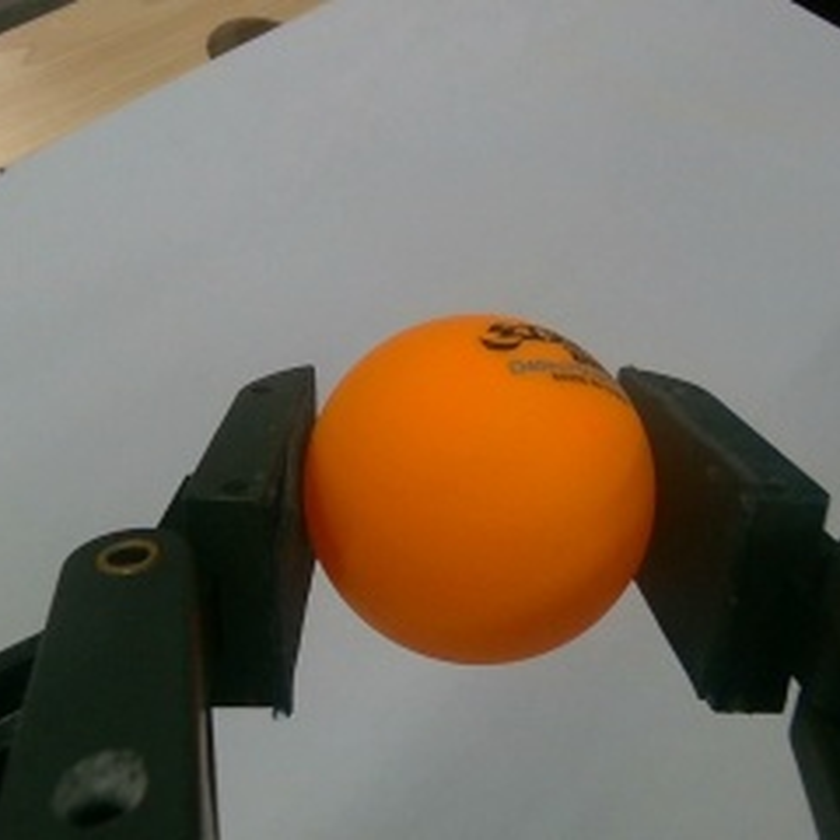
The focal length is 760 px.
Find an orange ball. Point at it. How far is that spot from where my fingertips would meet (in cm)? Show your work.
Where the fingertips would meet: at (453, 470), depth: about 11.4 cm
Orange ball: at (477, 453), depth: about 8.2 cm
Forward = object depth - fingertip depth = 8.2 - 11.4 = -3.2 cm
Right of the fingertips: about 0.0 cm
Down from the fingertips: about -0.4 cm
Straight-line distance = sqrt(forward^2 + right^2 + down^2) = sqrt((-3.2)^2 + 0.0^2 + (-0.4)^2) = 3.2 cm
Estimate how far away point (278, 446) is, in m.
0.086
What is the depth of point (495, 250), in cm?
31.5
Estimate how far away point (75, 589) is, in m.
0.068
